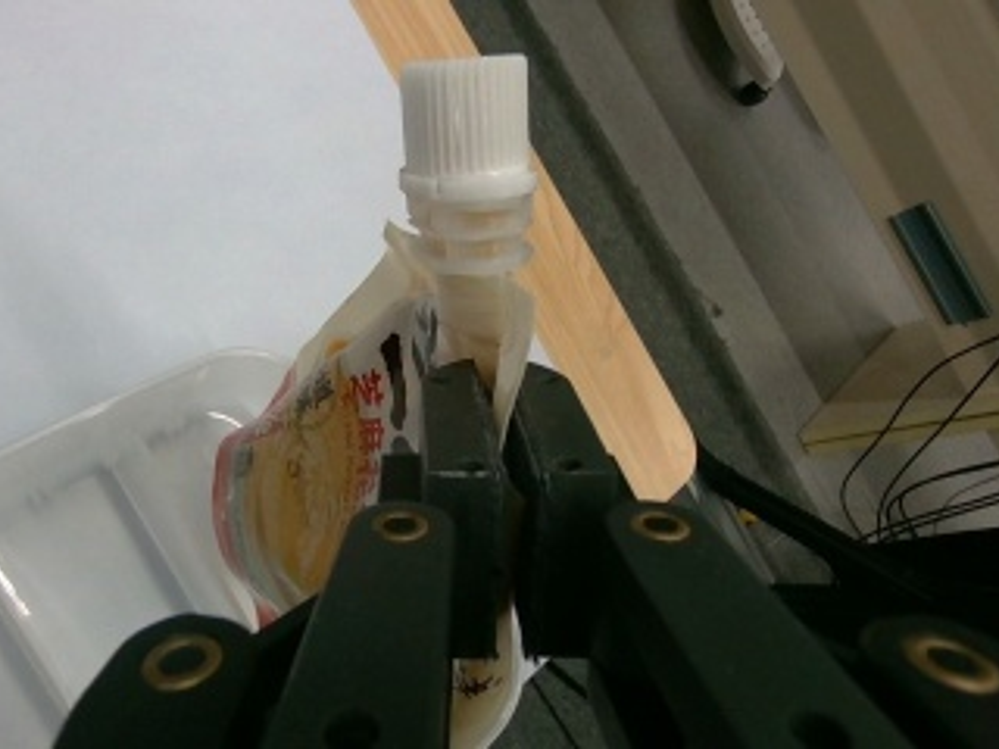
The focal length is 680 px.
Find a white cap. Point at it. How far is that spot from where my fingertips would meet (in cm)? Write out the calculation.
Where the fingertips would meet: at (483, 413), depth ≈ 11.2 cm
White cap: at (466, 95), depth ≈ 8.5 cm
Ahead = object depth − fingertip depth = 8.5 − 11.2 = -2.7 cm
Right of the fingertips ≈ -0.4 cm
Down from the fingertips ≈ -4.2 cm
Total distance = √(ahead² + right² + down²) = √((-2.7)² + (-0.4)² + (-4.2)²) = 5.0 cm
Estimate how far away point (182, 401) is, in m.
0.268
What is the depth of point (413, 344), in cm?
12.0
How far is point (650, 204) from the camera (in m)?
1.394
